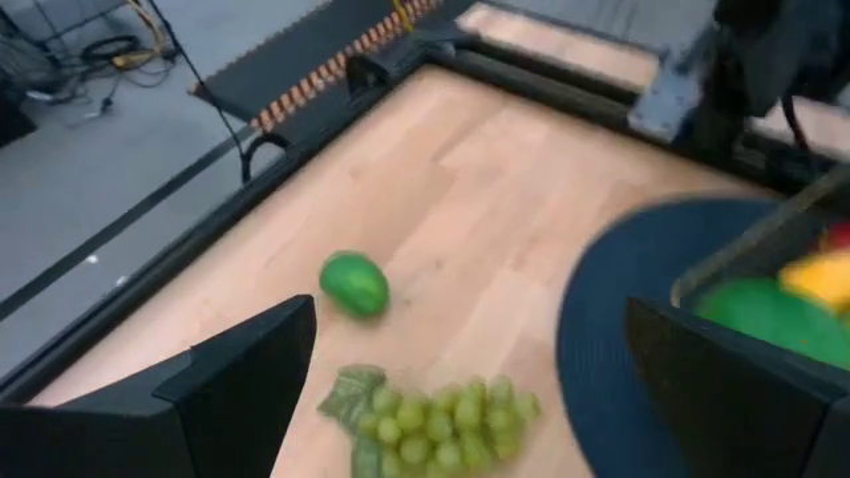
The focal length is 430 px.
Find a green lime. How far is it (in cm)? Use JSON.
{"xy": [352, 280], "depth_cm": 35.1}
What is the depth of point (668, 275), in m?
0.386
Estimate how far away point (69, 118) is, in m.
2.045
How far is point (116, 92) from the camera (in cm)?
215.9
